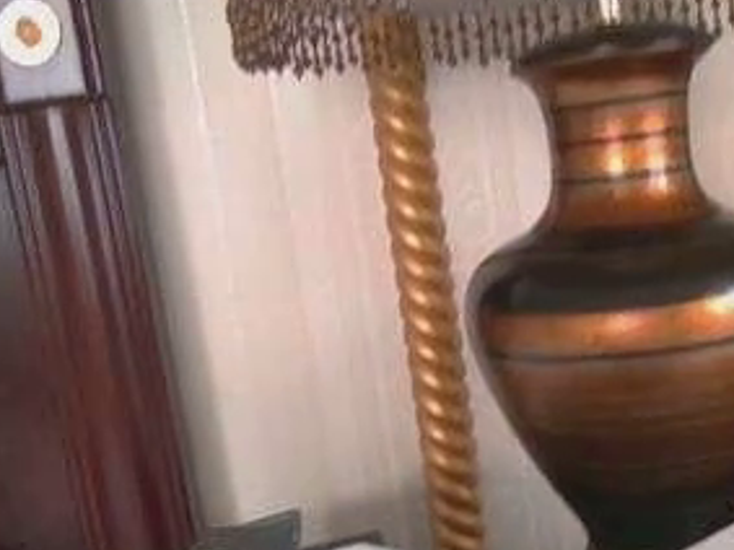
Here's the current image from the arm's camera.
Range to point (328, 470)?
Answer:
0.844 m
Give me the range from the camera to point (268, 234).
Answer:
0.812 m
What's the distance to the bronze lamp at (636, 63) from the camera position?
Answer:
0.514 m
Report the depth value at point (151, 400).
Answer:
0.766 m
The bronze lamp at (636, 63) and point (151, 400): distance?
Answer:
0.437 m
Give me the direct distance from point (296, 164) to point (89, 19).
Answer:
0.183 m
